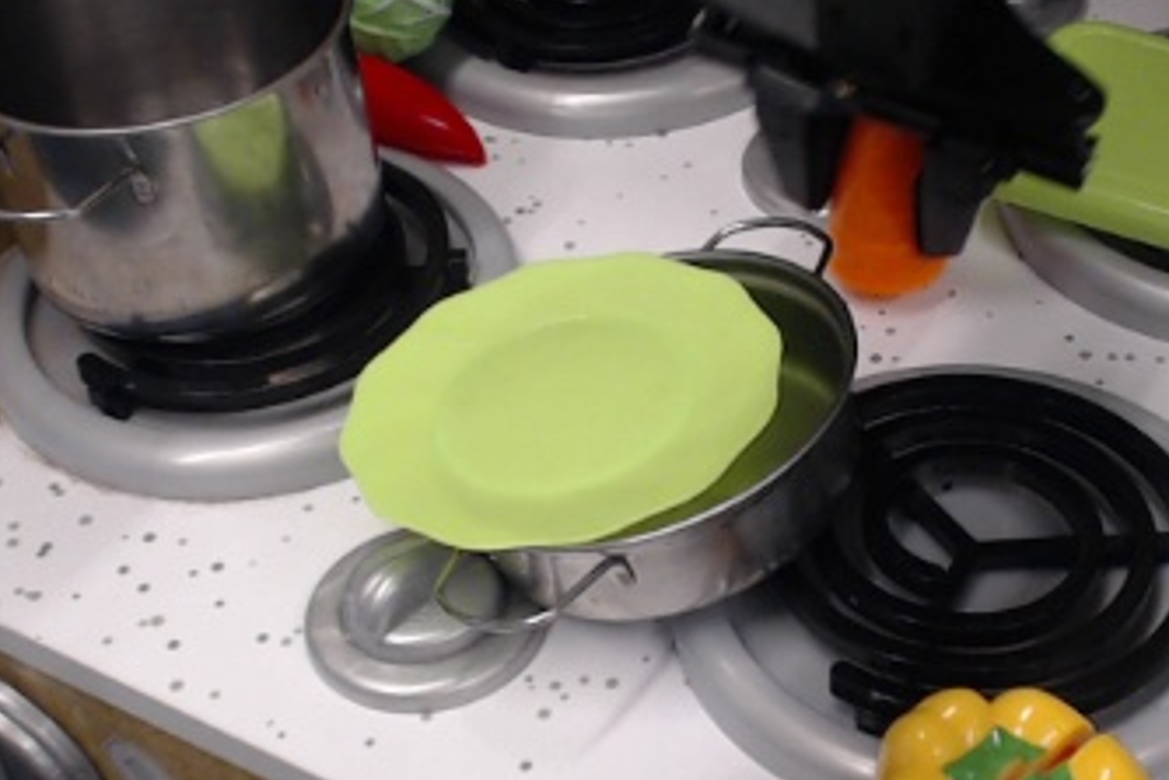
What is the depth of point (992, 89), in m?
0.474
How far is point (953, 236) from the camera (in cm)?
51.5
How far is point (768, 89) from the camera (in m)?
0.497
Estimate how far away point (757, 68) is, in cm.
49.6
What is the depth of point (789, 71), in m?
0.495
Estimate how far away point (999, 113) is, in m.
0.484
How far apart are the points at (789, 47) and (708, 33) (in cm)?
2.3
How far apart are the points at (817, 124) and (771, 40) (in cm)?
2.5
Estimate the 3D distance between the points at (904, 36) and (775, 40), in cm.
4.3
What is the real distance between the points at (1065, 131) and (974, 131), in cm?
2.1
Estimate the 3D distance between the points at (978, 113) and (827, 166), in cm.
6.0
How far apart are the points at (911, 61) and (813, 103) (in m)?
0.037
